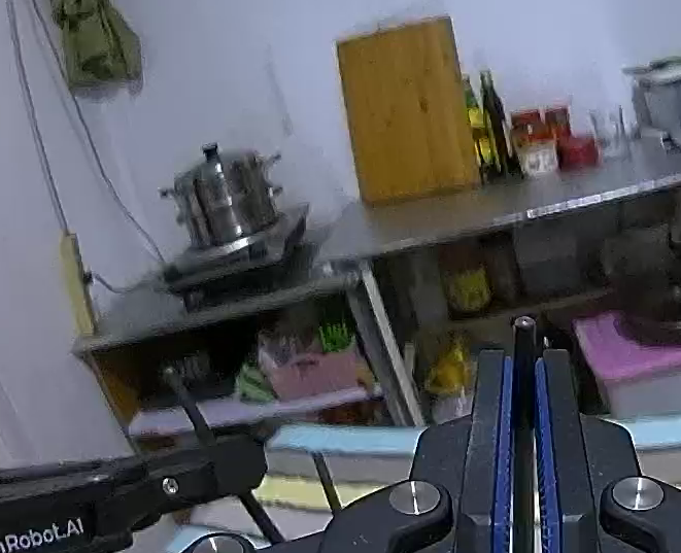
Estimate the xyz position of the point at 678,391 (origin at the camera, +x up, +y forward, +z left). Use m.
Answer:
(-0.274, 1.249, -0.731)

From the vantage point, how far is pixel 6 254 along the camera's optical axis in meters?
1.29

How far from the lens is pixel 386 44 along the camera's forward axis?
1542mm

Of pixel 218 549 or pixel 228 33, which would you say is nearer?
pixel 218 549

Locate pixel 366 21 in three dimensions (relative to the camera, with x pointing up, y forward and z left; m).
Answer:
(0.658, 1.563, -0.045)

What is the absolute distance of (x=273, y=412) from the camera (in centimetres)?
142.6

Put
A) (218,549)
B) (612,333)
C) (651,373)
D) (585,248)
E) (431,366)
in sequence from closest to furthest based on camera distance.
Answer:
1. (218,549)
2. (651,373)
3. (612,333)
4. (585,248)
5. (431,366)

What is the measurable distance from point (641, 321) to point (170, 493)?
1347 mm

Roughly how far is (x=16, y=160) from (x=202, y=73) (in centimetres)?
58.1

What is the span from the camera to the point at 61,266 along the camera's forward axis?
57.41 inches

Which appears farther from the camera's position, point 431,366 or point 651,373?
point 431,366

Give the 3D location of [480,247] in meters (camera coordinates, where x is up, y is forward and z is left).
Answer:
(0.072, 1.575, -0.353)

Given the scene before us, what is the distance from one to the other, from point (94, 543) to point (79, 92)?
1.76 metres

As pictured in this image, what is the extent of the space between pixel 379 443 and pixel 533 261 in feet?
3.34

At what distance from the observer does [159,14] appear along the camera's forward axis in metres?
1.65

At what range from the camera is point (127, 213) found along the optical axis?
1.78 m

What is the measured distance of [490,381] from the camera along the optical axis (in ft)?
0.35

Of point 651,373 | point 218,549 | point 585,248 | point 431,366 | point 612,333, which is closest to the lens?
point 218,549

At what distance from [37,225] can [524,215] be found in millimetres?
1127

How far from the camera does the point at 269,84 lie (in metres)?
1.66

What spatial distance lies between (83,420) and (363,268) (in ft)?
2.57

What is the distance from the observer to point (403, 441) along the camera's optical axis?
0.66 meters

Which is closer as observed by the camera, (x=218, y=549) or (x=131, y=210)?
(x=218, y=549)
